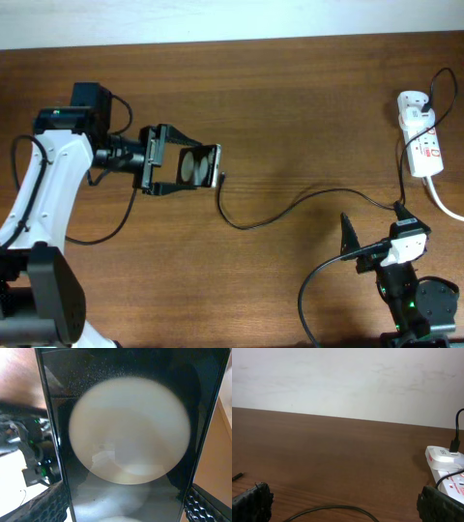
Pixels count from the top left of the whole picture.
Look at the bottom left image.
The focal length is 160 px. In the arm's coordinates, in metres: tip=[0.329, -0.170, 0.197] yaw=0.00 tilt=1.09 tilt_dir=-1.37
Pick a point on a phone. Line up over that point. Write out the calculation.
Phone: at (129, 369)
Spot straight below the gripper: (128, 490)
Gap right in the picture ~ 0.021 m
Gap up in the picture ~ 0.034 m
Picture right, in the arm's axes = (cos(yaw), sin(yaw)) = (cos(0.00), sin(0.00)) = (1.000, 0.000)
Picture up, in the arm's axes = (-sin(yaw), cos(yaw)) = (0.000, 1.000)
Move = gap right * picture right + gap up * picture up = 0.021 * (1.000, 0.000) + 0.034 * (0.000, 1.000) = (0.021, 0.034) m
Goal = tip + move = (0.329, -0.170) + (0.021, 0.034) = (0.350, -0.136) m
Distance to move = sqrt(0.021**2 + 0.034**2) = 0.040 m
Lined up before moving (within 0.02 m)? 0.040 >= 0.02, so no
